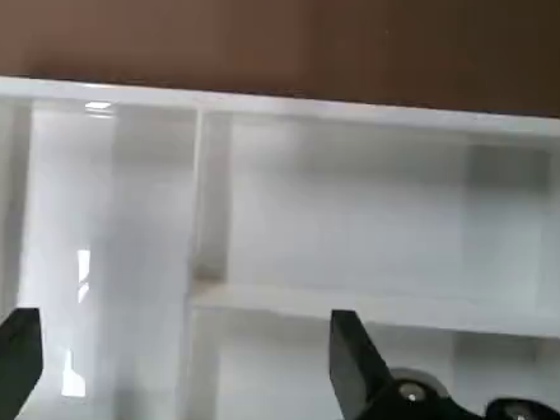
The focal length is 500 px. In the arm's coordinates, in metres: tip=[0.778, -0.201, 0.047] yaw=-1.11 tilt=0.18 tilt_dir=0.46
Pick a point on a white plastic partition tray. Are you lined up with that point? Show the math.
White plastic partition tray: pixel (185, 233)
Spot straight below the gripper: (194, 294)
Error right in the image ≈ -0.004 m
Error up in the image ≈ 0.022 m
Image right, in the arm's axes = (cos(yaw), sin(yaw)) = (cos(-1.11), sin(-1.11)) = (0.445, -0.896)
Image up, in the arm's axes = (-sin(yaw), cos(yaw)) = (0.896, 0.445)
Move = error right * image right + error up * image up = -0.004 * (0.445, -0.896) + 0.022 * (0.896, 0.445) = (0.018, 0.013) m
Target = tip + move = (0.778, -0.201) + (0.018, 0.013) = (0.796, -0.188) m
Length of the move = sqrt(0.018^2 + 0.013^2) = 0.022 m
Lined up (within 0.02 m)? 0.022 >= 0.02, so no
